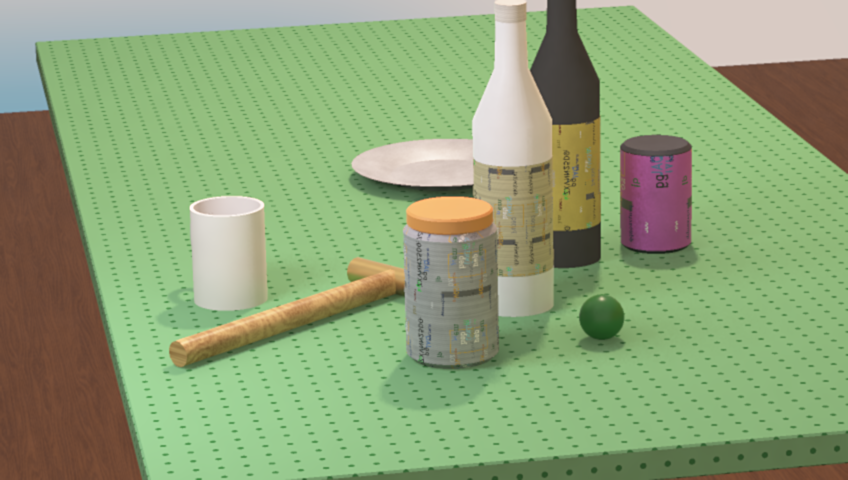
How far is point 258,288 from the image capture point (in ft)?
9.243

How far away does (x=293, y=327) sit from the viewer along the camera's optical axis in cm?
273.6

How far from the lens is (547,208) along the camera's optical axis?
275.7cm

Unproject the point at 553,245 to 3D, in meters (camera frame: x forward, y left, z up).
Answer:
(2.913, -0.131, -0.006)

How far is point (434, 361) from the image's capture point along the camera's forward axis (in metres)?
2.621

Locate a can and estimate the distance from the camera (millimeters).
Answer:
(656, 194), 2936 millimeters

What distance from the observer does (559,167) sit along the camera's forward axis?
2.888 meters

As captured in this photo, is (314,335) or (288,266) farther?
(288,266)

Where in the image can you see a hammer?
(295, 313)

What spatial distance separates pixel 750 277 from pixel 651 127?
616 mm

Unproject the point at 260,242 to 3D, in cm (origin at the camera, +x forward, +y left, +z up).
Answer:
(281.0, 16.0, -0.2)

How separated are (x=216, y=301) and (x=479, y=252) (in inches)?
13.10

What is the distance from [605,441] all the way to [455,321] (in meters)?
0.232

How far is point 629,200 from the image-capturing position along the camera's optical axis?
2952 millimetres

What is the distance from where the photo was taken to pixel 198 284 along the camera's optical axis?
110.89 inches

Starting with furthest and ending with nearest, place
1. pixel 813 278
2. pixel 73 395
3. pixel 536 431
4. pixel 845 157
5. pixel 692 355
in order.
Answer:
pixel 845 157 → pixel 73 395 → pixel 813 278 → pixel 692 355 → pixel 536 431

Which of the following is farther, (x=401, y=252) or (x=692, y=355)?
(x=401, y=252)

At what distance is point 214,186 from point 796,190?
65.3 centimetres

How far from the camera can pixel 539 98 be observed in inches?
107.72
